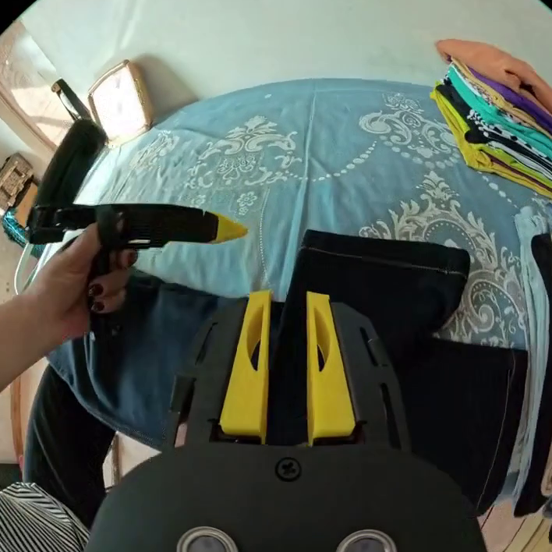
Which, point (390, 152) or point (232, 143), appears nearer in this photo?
point (390, 152)

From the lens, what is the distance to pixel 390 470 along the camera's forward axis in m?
0.036

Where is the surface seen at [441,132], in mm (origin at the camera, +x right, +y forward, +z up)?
(355, 340, 332)

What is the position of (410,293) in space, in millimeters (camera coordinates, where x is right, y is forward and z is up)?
(150, 216, -17)

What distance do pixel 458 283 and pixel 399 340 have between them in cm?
9.5

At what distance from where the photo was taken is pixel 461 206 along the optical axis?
0.262m

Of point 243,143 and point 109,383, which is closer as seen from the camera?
point 109,383

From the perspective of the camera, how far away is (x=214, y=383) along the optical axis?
0.220 feet

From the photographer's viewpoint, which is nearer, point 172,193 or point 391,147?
point 391,147

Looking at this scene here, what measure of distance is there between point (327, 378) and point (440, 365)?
0.691 ft

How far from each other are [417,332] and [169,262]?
0.390 m

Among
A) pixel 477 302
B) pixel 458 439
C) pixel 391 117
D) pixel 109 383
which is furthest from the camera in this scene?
pixel 391 117

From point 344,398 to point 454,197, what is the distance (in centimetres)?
37.9

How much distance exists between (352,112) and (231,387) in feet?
1.932

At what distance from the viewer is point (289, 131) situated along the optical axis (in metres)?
0.438

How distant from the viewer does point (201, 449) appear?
0.142 feet

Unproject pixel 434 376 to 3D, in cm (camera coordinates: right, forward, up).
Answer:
(17.4, 18.3, -10.6)

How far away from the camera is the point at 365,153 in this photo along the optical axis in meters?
0.354

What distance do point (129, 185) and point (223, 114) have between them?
0.356 metres

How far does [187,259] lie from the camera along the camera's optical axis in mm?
353

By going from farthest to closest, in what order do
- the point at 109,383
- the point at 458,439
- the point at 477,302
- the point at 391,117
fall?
the point at 391,117, the point at 109,383, the point at 477,302, the point at 458,439

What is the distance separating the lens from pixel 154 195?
482mm

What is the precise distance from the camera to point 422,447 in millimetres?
153
